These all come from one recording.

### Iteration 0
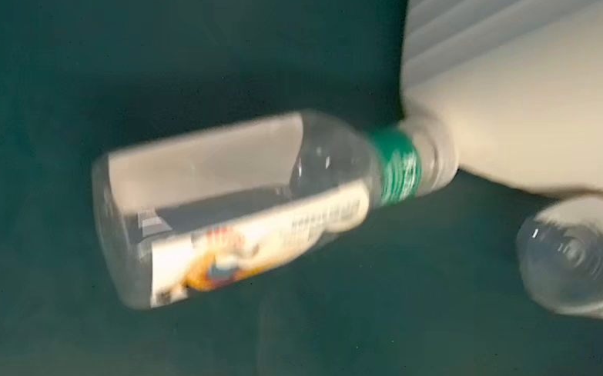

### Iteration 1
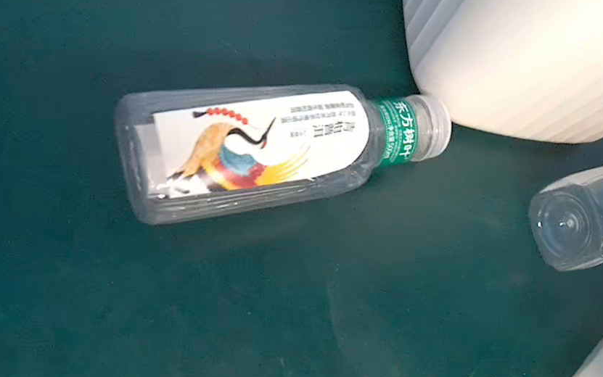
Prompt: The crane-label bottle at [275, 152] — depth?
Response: Roughly 265 mm

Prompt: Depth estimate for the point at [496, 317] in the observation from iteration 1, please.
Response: Roughly 335 mm

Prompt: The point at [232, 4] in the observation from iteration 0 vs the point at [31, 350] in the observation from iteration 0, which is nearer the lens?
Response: The point at [31, 350] in the observation from iteration 0

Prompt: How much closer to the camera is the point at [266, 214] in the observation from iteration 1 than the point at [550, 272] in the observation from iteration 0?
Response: 57 mm

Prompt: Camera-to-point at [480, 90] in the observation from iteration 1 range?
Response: Roughly 314 mm

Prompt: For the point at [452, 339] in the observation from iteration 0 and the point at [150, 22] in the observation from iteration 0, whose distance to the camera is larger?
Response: The point at [452, 339] in the observation from iteration 0

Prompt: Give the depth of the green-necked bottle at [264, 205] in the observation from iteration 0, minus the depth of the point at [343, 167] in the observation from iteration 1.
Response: -37 mm

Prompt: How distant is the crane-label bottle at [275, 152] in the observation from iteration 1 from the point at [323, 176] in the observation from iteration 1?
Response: Roughly 32 mm

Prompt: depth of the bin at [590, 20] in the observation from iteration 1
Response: Roughly 243 mm

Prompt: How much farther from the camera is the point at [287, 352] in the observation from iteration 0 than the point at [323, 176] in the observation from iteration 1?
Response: 42 mm

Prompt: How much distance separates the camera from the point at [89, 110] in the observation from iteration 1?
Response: Roughly 305 mm

